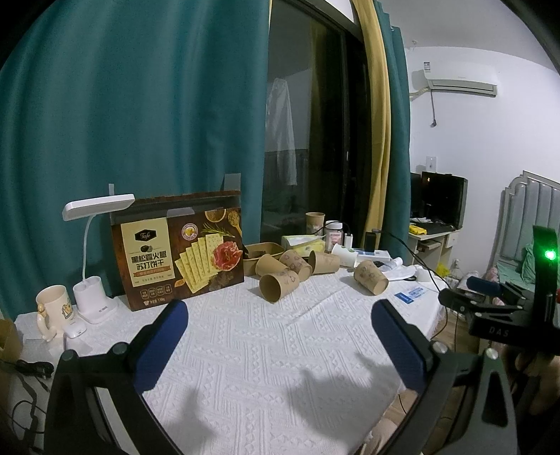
- If you stretched a string from the point at (x=358, y=220) straight to the point at (x=304, y=424), how long would it be?
- 1.188 meters
- In terms of distance to the camera, which is greater: the point at (x=305, y=85) or the point at (x=285, y=291)?
- the point at (x=305, y=85)
- Tell me the distance from the camera to the point at (x=185, y=220).
- 0.472 meters
- The point at (x=429, y=100) is how far from the point at (x=391, y=90)?
- 1.204 meters
- The point at (x=358, y=220) or the point at (x=429, y=100), farther from camera?
- the point at (x=429, y=100)
